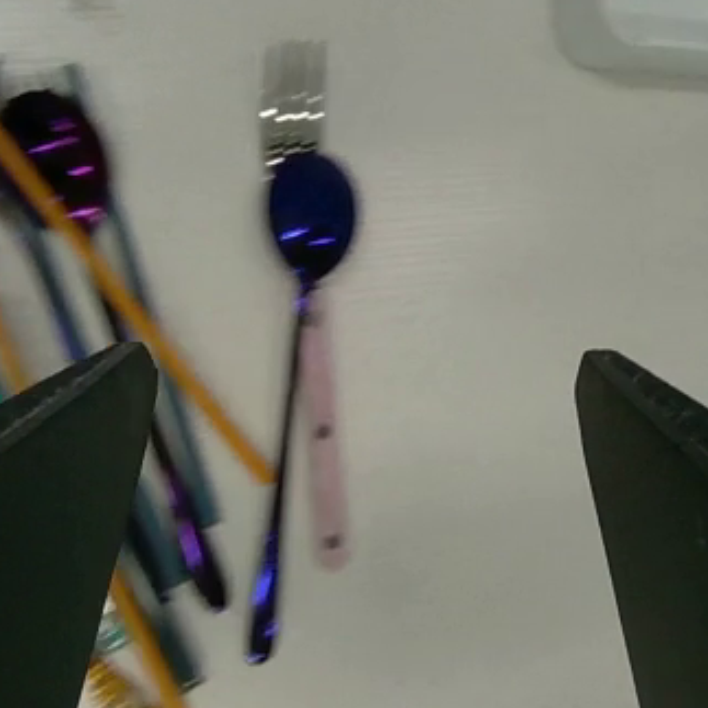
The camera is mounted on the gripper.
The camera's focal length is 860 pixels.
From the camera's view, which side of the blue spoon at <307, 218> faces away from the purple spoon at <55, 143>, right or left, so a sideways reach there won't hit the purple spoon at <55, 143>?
right
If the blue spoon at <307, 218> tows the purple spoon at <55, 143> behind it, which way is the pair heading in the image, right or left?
right
